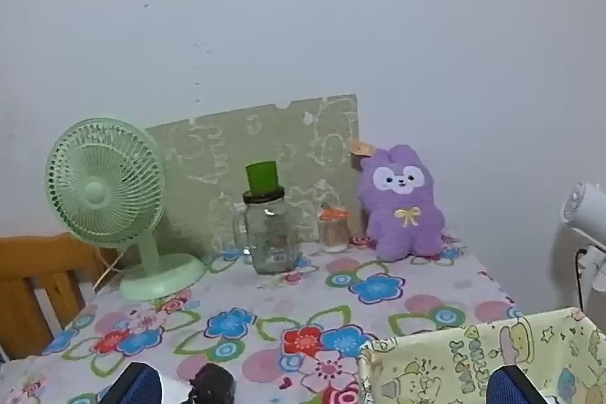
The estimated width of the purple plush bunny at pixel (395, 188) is 11.7 centimeters.
